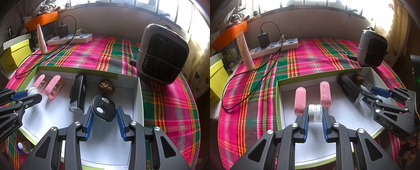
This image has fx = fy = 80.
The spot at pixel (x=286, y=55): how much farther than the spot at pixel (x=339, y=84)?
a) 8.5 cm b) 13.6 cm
a
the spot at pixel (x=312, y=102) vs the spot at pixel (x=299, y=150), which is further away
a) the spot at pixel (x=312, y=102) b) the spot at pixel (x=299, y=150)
a
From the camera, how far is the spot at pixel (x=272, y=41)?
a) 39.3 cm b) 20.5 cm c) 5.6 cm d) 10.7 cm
a
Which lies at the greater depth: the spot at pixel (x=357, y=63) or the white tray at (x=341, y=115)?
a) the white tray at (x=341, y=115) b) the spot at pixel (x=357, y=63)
b
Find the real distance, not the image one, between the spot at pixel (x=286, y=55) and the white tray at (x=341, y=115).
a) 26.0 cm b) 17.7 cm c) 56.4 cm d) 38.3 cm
a
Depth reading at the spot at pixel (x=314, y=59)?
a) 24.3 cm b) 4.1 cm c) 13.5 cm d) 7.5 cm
a
